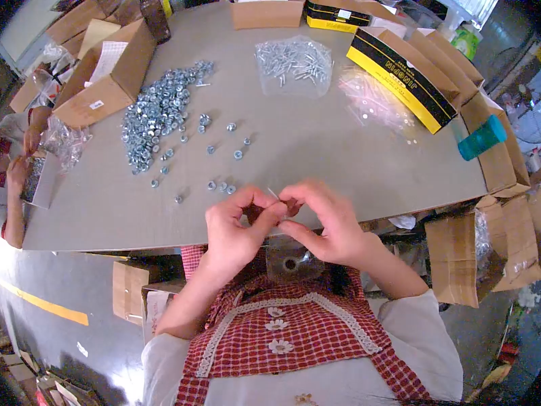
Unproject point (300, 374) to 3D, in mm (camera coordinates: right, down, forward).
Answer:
(30, 175, 156)

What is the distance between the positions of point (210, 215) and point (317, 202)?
0.416 ft

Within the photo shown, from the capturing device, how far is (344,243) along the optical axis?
0.801ft

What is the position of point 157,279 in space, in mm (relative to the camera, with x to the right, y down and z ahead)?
(-506, 341, 788)

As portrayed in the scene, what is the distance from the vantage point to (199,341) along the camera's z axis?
228 mm

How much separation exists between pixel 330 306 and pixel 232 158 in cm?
28.9

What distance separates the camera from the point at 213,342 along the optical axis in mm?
210

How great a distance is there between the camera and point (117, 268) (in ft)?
2.58

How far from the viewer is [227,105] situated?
389 mm

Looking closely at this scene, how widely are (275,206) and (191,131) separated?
249 millimetres

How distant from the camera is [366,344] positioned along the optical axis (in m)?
0.18

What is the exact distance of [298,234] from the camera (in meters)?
0.26

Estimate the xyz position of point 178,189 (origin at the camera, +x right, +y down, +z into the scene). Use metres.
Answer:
(-0.160, -0.024, 0.338)

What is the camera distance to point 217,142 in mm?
364

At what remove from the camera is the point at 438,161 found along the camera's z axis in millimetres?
374
